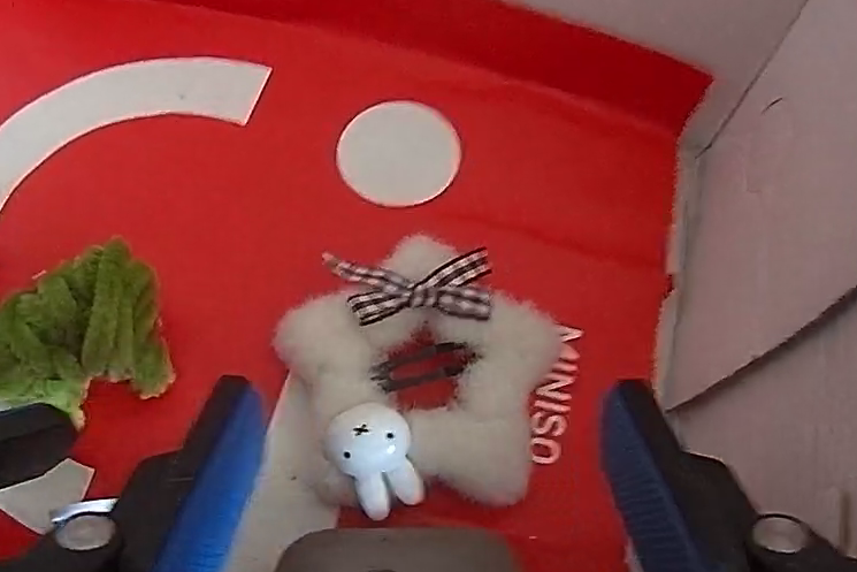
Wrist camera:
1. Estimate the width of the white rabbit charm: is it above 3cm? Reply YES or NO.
NO
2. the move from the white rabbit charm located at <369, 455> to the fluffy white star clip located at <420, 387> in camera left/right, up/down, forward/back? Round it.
right 1cm, up 1cm, forward 2cm
